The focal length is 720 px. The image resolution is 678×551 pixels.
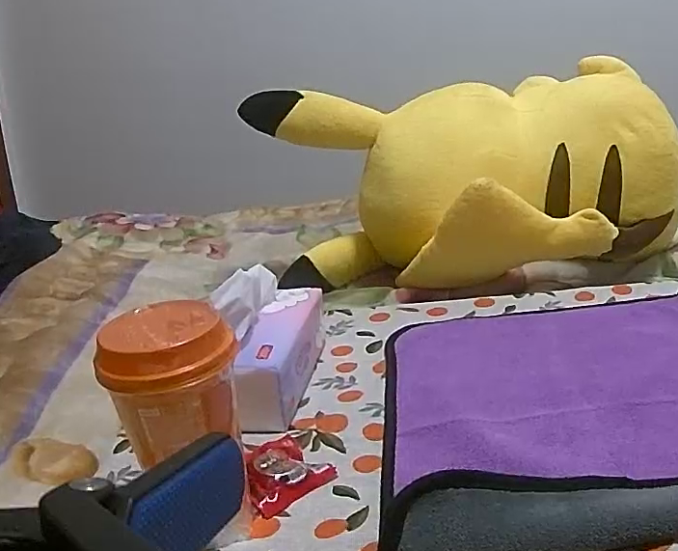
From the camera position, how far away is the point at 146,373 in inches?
14.43

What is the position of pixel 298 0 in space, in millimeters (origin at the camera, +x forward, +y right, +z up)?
(1775, -125, 709)

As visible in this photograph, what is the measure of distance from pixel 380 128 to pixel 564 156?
214 millimetres

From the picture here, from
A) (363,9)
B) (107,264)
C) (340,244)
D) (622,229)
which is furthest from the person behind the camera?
(363,9)

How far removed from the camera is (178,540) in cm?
11.8

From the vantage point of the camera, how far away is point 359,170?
191.6 centimetres

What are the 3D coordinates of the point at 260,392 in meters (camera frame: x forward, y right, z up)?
(0.526, -0.059, -0.085)

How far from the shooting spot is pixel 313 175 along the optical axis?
1.936m

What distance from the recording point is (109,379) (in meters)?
0.372

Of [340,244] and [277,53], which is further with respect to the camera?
[277,53]

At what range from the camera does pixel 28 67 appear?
1.907m

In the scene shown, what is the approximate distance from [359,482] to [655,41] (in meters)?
1.667

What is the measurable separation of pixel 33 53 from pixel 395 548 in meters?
1.953

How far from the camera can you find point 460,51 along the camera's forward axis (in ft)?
5.837

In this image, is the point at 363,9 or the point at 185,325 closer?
the point at 185,325

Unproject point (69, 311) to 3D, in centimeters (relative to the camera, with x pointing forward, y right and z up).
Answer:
(80.7, -32.1, -4.1)

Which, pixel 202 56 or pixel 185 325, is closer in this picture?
pixel 185 325

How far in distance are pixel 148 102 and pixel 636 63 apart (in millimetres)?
1332

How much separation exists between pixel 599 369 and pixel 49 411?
19.33 inches

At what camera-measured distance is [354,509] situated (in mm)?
435

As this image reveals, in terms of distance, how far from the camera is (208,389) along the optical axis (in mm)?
380

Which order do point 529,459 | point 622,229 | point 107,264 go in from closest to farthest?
1. point 529,459
2. point 622,229
3. point 107,264

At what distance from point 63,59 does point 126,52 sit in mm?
207
